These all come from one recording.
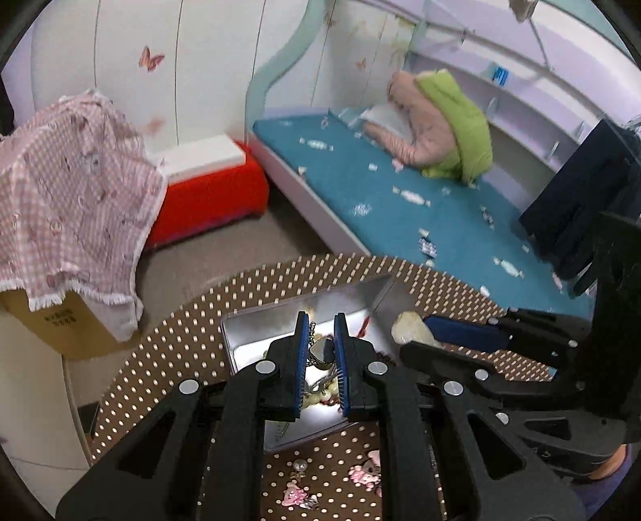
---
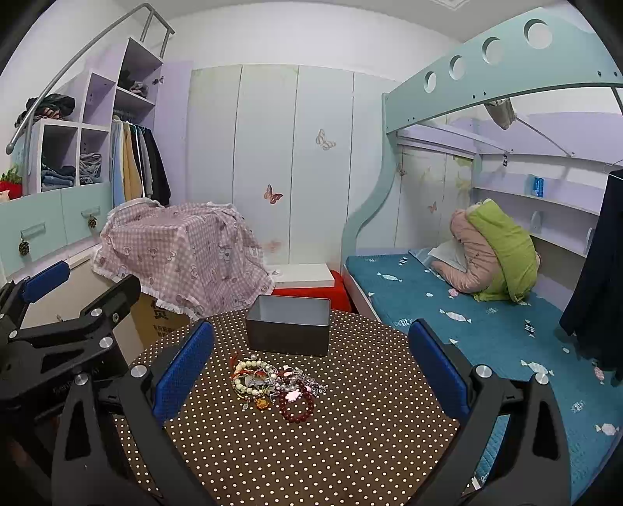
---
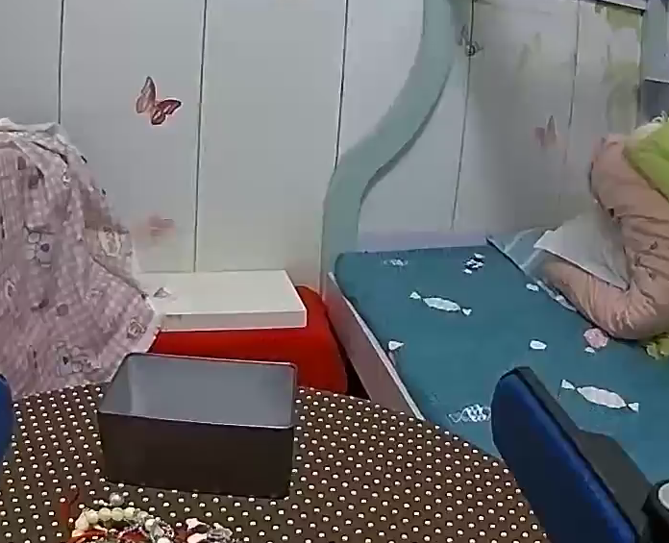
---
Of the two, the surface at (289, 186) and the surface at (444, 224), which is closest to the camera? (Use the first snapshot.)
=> The surface at (444, 224) is nearer the lens.
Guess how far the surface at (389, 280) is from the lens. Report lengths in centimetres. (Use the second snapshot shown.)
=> The depth is 138.0 cm.
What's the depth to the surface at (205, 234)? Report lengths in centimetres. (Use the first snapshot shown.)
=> Depth: 117.4 cm.
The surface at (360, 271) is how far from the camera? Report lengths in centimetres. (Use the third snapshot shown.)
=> 167.8 cm, roughly.
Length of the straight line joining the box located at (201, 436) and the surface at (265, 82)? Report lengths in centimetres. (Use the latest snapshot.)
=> approx 134.7 cm
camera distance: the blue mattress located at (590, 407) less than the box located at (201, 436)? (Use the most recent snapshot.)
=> no
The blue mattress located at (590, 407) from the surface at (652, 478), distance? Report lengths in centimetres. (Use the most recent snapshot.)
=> I get 22.7 cm.
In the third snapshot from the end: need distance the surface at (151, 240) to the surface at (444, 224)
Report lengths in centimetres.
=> Approximately 125.2 cm.
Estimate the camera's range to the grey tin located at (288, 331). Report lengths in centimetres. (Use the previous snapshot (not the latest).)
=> 38.3 cm, roughly.
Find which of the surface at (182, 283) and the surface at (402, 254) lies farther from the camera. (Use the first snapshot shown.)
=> Probably the surface at (182, 283).
